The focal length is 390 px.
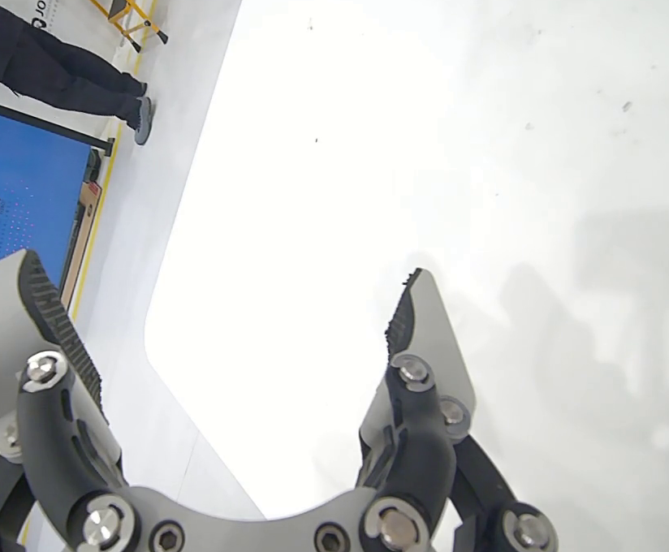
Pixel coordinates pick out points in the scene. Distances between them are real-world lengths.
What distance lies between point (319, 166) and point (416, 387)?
250 mm

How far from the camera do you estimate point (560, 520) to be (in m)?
0.195

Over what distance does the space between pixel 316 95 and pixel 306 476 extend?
11.74 inches

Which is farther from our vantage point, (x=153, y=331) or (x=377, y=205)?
(x=153, y=331)

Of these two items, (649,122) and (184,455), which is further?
(184,455)

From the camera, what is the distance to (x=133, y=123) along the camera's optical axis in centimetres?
203.6

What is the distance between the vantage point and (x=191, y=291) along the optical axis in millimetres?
398

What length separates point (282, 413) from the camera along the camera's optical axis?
302 millimetres

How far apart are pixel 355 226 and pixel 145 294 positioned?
1809 millimetres

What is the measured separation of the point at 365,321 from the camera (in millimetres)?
271

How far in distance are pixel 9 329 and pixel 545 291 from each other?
22.2 centimetres

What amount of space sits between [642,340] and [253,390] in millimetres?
250

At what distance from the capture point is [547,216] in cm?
21.7

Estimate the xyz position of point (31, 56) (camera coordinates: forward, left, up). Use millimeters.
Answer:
(1550, 1426, 1064)

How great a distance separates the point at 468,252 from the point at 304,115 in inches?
7.21

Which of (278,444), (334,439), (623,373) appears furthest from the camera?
(278,444)

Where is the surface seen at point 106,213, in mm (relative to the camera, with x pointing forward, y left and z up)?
(2299, 1471, 409)

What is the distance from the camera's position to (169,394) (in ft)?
5.133

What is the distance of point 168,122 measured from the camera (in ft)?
6.274

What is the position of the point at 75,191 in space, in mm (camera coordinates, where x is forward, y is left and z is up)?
(2334, 1743, 583)

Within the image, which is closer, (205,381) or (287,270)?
(287,270)

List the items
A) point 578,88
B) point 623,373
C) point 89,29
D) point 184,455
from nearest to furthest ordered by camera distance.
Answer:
point 623,373, point 578,88, point 184,455, point 89,29

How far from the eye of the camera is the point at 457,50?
25.6 cm
